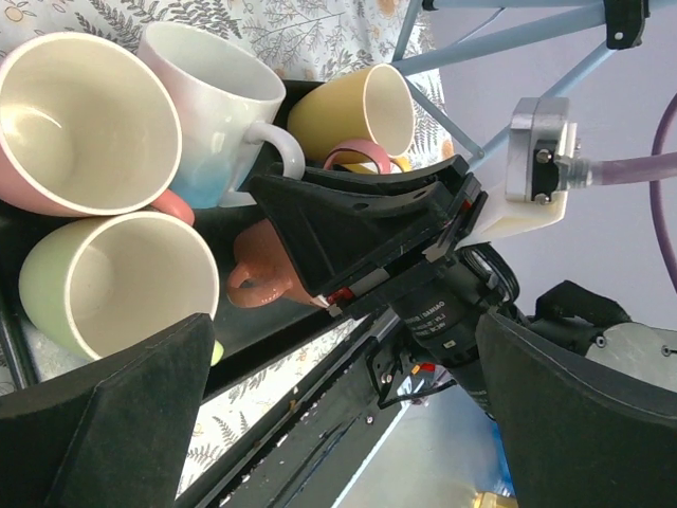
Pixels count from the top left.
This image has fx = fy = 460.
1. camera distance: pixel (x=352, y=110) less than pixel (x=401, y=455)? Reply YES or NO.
YES.
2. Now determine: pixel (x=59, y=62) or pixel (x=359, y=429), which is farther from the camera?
My answer is pixel (x=359, y=429).
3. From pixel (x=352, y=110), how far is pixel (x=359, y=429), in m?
0.361 m
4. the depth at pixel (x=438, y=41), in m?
I'd estimate 0.680 m.
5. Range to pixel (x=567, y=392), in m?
I'd estimate 0.087 m.
